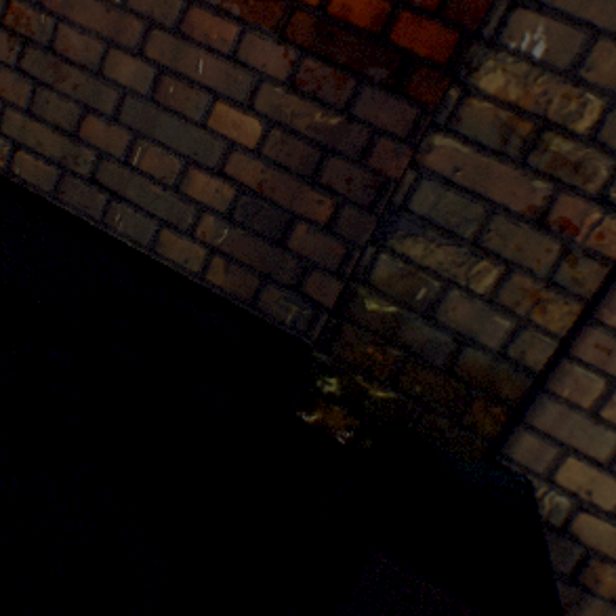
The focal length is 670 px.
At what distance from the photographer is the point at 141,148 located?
166 cm

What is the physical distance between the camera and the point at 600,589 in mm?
1752

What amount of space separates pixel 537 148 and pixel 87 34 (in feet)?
3.61

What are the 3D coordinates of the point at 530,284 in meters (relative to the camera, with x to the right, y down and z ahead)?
(0.44, -0.06, 1.43)

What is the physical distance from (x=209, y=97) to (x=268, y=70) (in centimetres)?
16

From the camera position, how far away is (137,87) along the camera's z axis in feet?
5.26

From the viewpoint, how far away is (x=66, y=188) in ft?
5.70

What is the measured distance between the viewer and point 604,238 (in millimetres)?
1376

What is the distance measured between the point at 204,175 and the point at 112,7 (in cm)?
49

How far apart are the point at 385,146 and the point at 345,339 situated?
0.45 m

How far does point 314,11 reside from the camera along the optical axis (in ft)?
4.83

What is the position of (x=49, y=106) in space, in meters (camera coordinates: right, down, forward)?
(-0.69, -0.54, 1.66)

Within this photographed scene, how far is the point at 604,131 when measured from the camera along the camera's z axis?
1301 millimetres

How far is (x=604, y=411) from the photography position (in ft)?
5.24

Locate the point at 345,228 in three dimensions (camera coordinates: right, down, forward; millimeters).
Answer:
(84, -206, 1648)

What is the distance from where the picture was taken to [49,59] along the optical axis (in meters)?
1.61

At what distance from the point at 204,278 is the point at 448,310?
24.8 inches
